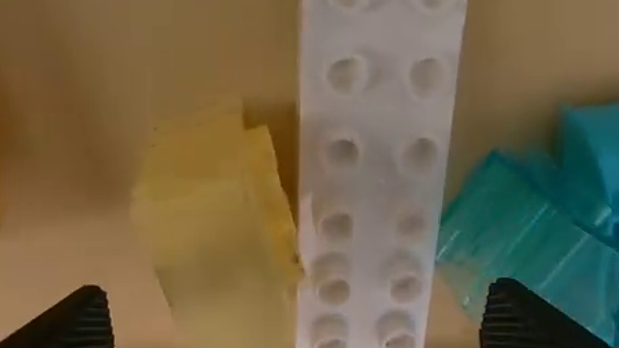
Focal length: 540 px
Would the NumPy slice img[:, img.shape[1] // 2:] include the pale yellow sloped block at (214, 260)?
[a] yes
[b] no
b
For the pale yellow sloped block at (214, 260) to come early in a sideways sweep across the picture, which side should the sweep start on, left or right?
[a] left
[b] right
a
